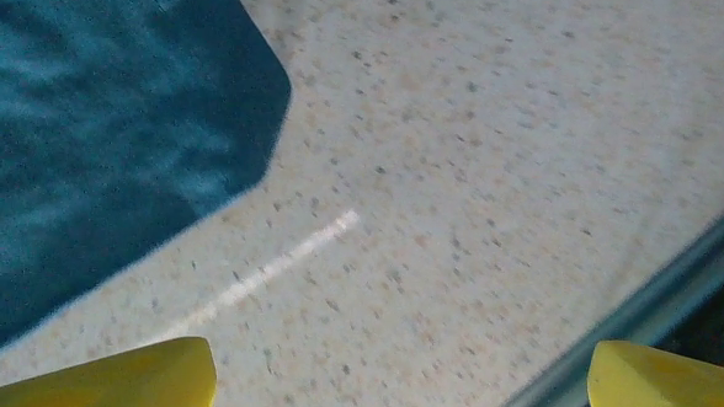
Q: Would the slate-blue t-shirt located at (x=111, y=102) mostly fit inside a crop of the image's right half?
A: No.
Q: Were the metal rail located at (x=640, y=311) moved across to the gripper's other side, would it appear left of the gripper in the image?
A: Yes.
Q: Is the metal rail located at (x=640, y=311)'s pixel x-coordinate less than half the image width?
A: No.
